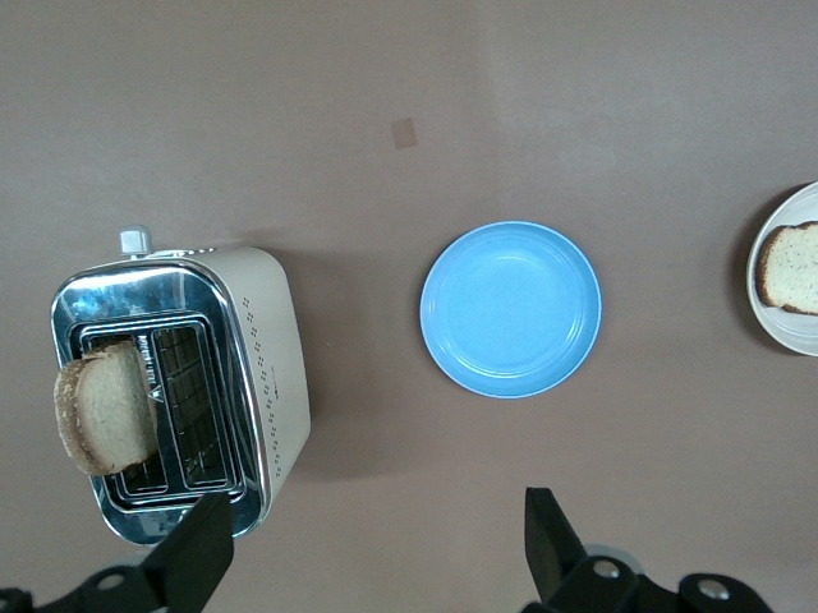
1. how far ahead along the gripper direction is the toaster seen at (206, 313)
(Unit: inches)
8.9
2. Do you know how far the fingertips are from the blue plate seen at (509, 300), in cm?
41.7
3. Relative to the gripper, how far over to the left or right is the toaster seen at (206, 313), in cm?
left by 15.2
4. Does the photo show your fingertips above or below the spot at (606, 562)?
above
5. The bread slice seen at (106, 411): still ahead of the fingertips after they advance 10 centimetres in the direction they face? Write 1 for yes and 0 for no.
1
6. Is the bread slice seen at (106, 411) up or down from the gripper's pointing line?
down
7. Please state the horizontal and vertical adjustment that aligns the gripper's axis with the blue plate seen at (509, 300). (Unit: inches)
right by 4.6; up by 1.6
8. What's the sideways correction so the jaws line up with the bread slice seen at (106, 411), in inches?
left by 8.9
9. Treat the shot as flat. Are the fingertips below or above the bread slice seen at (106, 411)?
below
